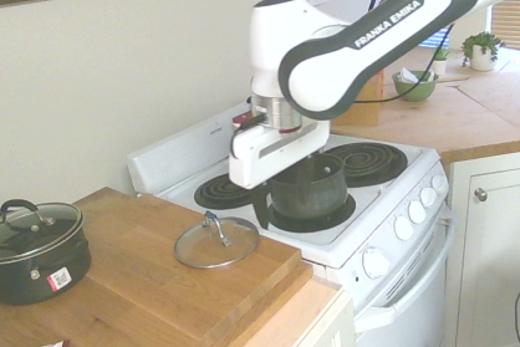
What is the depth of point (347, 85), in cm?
57.8
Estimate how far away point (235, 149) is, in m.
0.695
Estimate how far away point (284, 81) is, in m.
0.603
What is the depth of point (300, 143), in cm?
78.5
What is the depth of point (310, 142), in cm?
80.5
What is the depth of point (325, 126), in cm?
82.0
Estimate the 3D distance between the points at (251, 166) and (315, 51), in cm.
21.4
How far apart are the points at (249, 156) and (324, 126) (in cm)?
16.9
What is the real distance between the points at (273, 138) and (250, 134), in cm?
4.2
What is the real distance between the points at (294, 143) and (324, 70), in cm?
22.1
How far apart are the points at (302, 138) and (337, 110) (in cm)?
19.7
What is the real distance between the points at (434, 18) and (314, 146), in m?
0.335
